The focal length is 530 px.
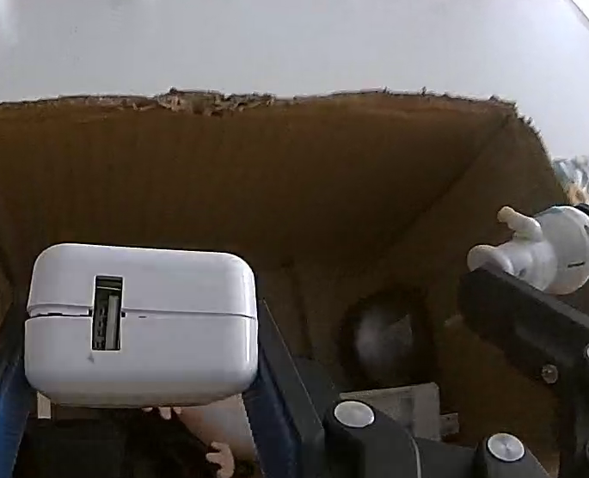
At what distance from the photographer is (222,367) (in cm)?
9.4

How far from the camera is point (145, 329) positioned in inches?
3.56

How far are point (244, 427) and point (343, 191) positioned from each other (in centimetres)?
11.4

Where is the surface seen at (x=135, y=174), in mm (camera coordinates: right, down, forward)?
(-59, -24, 188)

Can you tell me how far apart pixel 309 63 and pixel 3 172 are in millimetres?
309

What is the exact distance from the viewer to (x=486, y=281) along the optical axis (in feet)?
0.439

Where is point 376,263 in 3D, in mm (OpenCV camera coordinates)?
(51, 16, 328)

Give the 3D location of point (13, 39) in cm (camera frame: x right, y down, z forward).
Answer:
(-21.1, -15.4, 34.4)

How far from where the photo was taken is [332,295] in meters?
0.312

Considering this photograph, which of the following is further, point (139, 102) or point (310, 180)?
point (310, 180)

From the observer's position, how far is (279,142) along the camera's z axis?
7.62 inches

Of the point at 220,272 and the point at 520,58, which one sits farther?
the point at 520,58

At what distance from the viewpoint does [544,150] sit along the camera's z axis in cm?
21.4

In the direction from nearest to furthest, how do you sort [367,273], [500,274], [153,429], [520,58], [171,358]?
[171,358] → [500,274] → [153,429] → [367,273] → [520,58]

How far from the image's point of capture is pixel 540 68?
21.42 inches

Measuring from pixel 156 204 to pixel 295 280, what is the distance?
0.396 ft

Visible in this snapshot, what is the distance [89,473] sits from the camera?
0.197m

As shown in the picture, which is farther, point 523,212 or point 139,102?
point 523,212

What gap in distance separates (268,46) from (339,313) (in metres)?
0.233

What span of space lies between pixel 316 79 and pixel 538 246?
1.005 ft

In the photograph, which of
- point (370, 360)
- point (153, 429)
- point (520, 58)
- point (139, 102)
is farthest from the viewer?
point (520, 58)

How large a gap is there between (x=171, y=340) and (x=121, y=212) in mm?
133

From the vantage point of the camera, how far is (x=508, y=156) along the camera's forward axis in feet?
0.754
